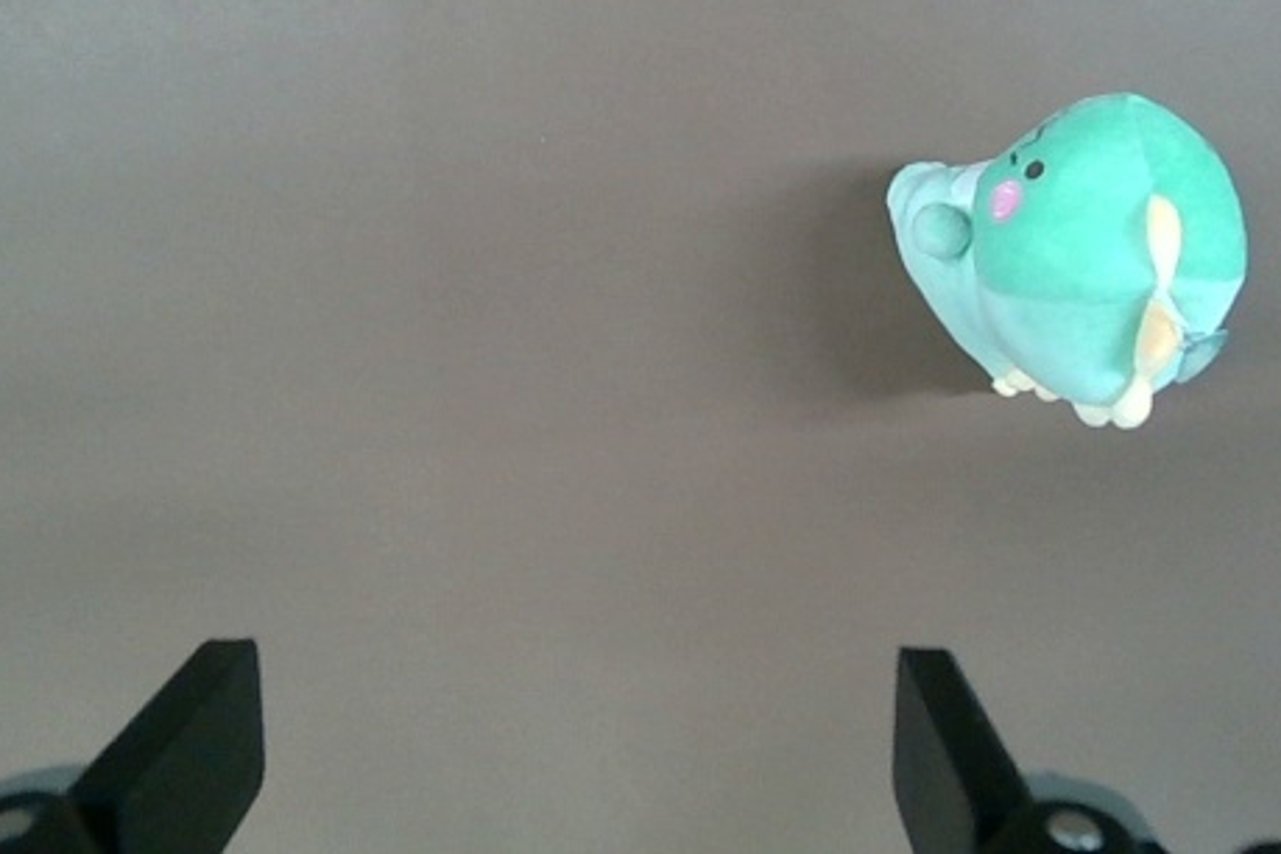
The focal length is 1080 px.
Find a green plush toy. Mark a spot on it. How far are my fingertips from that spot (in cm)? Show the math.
Where the fingertips would meet: at (589, 673), depth: about 16.4 cm
Green plush toy: at (1078, 260), depth: about 40.9 cm
Ahead = object depth - fingertip depth = 40.9 - 16.4 = 24.5 cm
Right of the fingertips: about 17.0 cm
Down from the fingertips: about -6.7 cm
Straight-line distance = sqrt(ahead^2 + right^2 + down^2) = sqrt(24.5^2 + 17.0^2 + (-6.7)^2) = 30.6 cm
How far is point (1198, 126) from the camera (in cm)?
57.4
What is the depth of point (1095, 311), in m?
0.410
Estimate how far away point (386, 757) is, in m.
0.634
